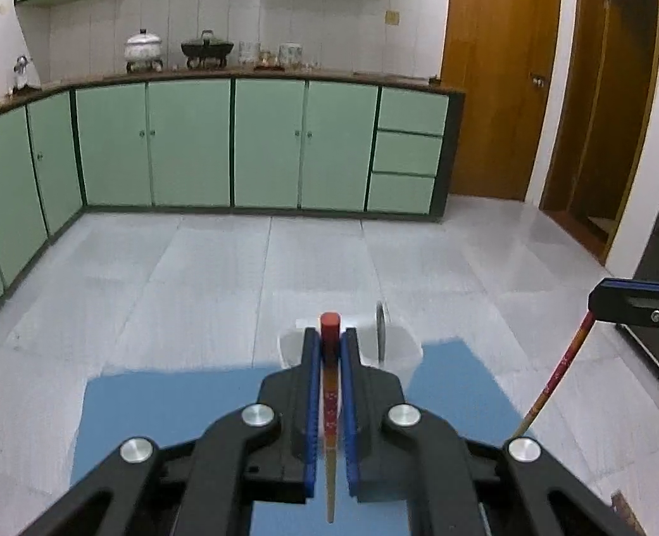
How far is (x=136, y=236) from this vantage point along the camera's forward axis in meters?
1.854

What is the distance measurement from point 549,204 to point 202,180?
255.4cm

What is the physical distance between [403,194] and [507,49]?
1.382 m

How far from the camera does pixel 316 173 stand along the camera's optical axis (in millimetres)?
2048

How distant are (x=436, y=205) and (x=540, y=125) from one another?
4.134 feet

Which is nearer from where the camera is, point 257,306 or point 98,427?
point 98,427

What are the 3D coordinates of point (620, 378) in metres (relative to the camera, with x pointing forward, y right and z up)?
(1.187, 1.156, -0.459)

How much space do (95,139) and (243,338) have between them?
148.4 cm

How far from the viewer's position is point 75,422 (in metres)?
0.898

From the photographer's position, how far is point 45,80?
6.407 feet

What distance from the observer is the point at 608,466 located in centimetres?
86.3

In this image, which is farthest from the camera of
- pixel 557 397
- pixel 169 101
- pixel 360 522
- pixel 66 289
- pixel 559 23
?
pixel 559 23

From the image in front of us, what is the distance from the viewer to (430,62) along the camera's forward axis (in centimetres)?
224.6

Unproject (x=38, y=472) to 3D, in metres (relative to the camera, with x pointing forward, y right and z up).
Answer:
(0.721, -0.783, -0.567)

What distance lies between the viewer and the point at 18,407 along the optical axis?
872 mm

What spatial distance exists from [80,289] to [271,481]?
67.85 inches

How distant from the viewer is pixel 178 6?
1.912m

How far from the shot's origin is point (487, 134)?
2544mm

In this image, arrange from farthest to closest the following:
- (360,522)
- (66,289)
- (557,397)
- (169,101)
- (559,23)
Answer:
(559,23) > (169,101) > (66,289) > (557,397) > (360,522)

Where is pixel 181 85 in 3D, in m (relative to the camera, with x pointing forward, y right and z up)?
(1.730, -0.760, 0.921)

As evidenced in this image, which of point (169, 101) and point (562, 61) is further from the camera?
point (562, 61)

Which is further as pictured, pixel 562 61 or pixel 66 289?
pixel 562 61

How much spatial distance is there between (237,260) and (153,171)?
2.546 ft
